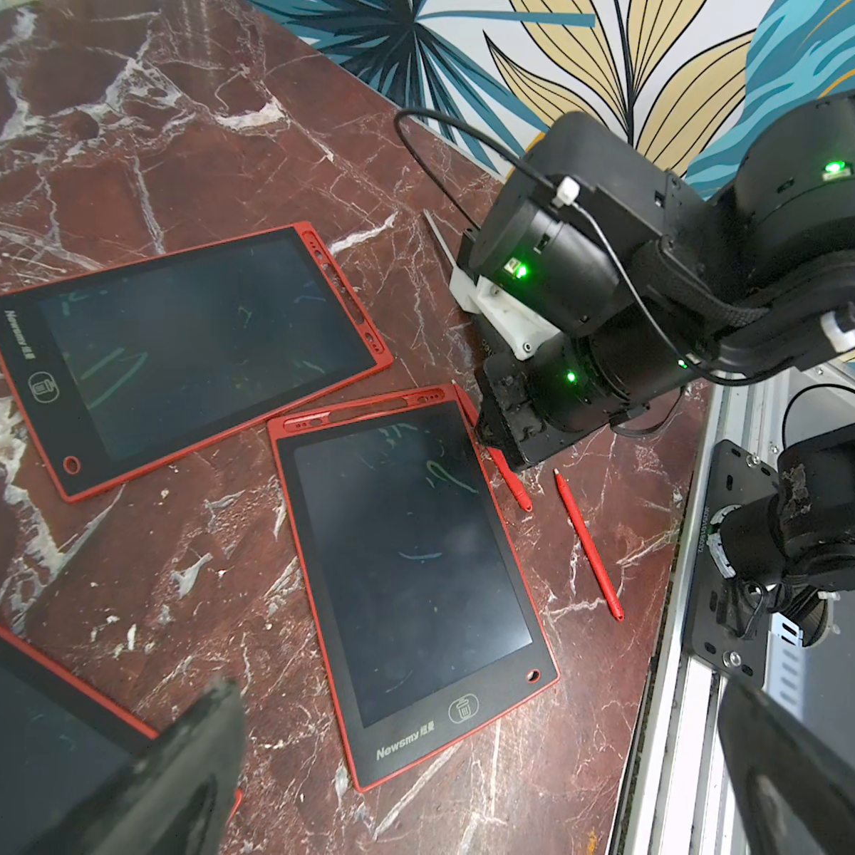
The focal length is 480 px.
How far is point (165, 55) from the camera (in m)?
0.437
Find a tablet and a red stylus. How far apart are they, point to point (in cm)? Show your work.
Tablet: at (152, 354), depth ≈ 32.6 cm
Red stylus: at (565, 494), depth ≈ 39.3 cm
Difference across the image ≈ 30.9 cm
Depth difference = 39.3 - 32.6 = 6.7 cm
Total distance = √(difference across the image² + depth difference²) = √(30.9² + 6.7²) = 31.6 cm
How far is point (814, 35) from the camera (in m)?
0.397
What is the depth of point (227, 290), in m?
0.363
